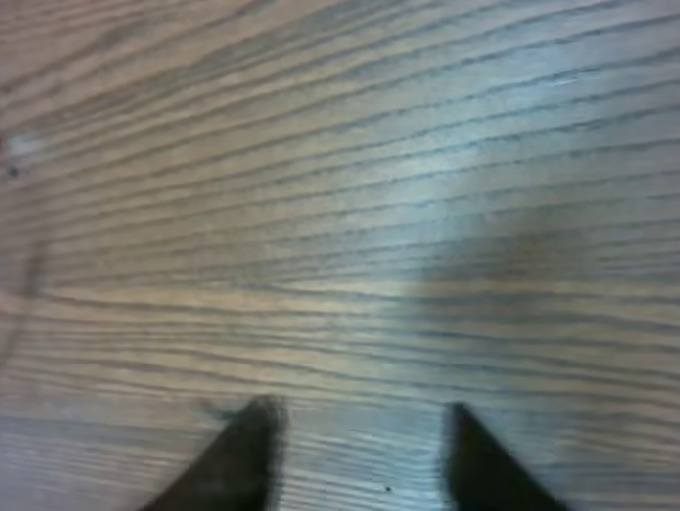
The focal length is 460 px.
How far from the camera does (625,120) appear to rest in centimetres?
15.2

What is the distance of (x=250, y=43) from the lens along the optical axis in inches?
7.61

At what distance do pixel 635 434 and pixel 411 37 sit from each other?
0.560 ft

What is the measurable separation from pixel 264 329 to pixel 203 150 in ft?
0.27

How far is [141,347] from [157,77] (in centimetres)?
12.8

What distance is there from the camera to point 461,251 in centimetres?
17.7

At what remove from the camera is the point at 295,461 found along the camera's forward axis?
8.45 inches

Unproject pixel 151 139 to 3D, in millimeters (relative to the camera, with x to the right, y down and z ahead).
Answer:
(-85, -53, 215)

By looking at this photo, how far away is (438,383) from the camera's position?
18.7 cm

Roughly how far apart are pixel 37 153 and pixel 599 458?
289mm

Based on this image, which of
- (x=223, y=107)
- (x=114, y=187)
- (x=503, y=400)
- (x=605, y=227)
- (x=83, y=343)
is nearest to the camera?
(x=605, y=227)

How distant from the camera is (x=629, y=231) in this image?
0.16m

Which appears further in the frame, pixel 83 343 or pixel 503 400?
pixel 83 343

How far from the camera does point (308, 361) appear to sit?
0.673ft

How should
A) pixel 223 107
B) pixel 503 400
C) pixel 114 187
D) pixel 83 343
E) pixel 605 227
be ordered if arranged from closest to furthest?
1. pixel 605 227
2. pixel 503 400
3. pixel 223 107
4. pixel 114 187
5. pixel 83 343

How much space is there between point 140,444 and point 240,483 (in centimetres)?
21.2

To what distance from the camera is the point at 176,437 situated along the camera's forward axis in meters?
0.23

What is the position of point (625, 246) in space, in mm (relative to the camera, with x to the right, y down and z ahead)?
(101, -3, 158)

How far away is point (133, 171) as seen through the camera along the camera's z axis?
22.1cm

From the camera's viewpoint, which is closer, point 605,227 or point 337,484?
point 605,227

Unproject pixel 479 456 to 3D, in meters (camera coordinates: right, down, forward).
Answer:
(0.021, 0.030, 0.068)

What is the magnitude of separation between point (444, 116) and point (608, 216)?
0.228 feet

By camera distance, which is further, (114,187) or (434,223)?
(114,187)
